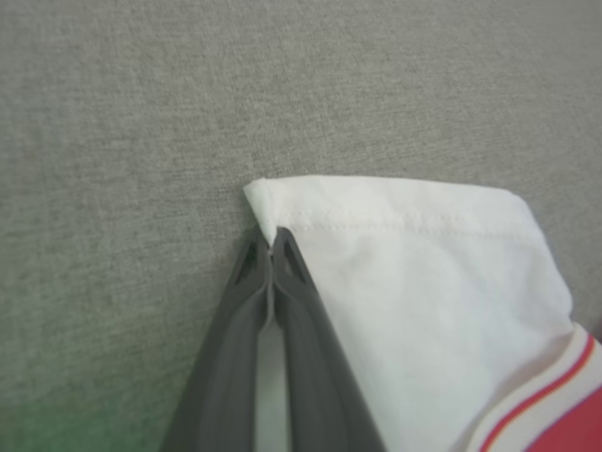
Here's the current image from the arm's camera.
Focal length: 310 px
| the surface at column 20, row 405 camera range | 6.5 cm. |
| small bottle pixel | No small bottle in this image. |
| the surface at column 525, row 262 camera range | 12.2 cm. |
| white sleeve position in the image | column 429, row 269 |
